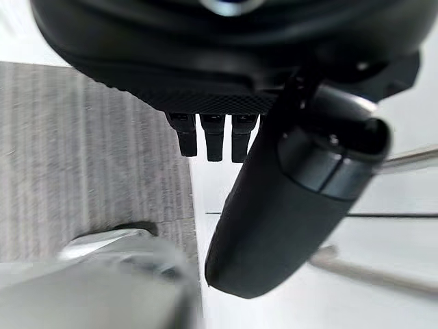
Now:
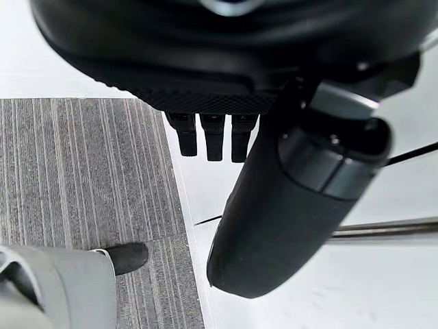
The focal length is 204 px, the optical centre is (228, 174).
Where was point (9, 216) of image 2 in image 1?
[30, 184]
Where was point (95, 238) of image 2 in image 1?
[110, 214]
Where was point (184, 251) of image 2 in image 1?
[191, 235]
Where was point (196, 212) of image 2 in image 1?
[209, 202]
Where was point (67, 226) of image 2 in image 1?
[85, 199]
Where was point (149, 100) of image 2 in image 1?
on the gripper
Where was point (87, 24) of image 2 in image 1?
on the gripper
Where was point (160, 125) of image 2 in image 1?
hidden
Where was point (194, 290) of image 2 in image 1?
[197, 272]
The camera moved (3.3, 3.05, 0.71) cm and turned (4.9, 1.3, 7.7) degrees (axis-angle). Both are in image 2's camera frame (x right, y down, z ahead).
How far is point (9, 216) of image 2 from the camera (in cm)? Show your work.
Match in image 1: (30, 184)
Lens distortion: too large to triangulate
Estimated depth ≈ 48.8 cm
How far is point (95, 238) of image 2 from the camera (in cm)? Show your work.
Match in image 1: (110, 214)
Lens distortion: small
With the camera's turn undone = (110, 214) rotated by (-4.9, -1.3, -7.7) degrees = (109, 250)
Parallax in x = 109 − 95 = 14 px
Pixels from centre = 109 − 228 = -119 px
Depth = (focal length × move right − pixels from centre × move ahead) / parallax = (204 × 3.3 − (-119) × 0.71) / 14 = (673.2 − (-84.49)) / 14 = 757.69 / 14 = 54.1 cm
